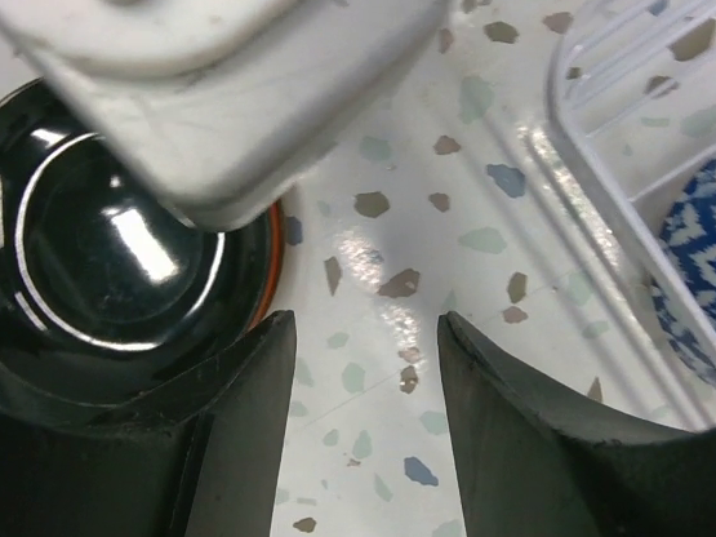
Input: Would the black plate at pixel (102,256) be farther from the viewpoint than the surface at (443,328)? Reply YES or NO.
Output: YES.
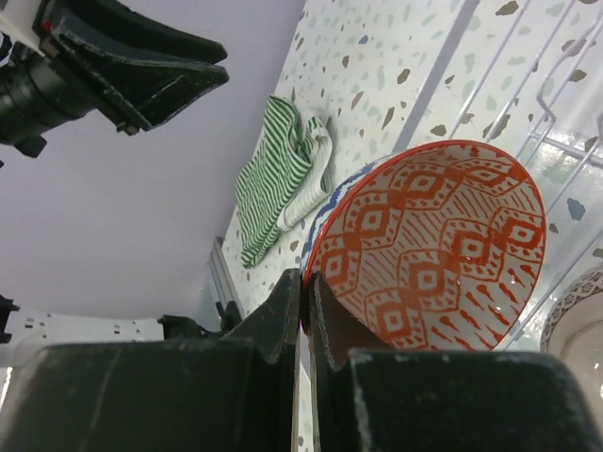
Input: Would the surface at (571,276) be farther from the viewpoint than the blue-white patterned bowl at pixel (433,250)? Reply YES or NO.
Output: YES.
